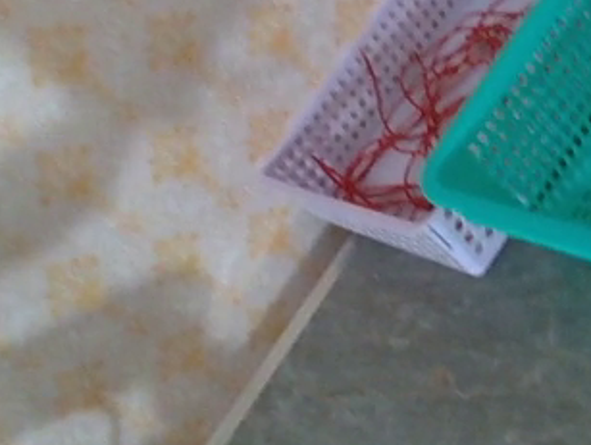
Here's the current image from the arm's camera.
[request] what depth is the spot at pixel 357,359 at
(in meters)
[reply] about 0.604 meters
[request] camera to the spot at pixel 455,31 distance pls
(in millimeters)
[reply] about 750 millimeters
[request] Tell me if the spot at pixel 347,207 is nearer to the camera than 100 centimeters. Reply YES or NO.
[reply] YES
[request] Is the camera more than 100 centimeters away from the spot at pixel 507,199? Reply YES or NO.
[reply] NO
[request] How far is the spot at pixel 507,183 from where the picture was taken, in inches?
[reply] about 20.8 inches
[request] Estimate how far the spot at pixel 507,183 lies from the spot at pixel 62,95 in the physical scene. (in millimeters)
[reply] about 353 millimeters
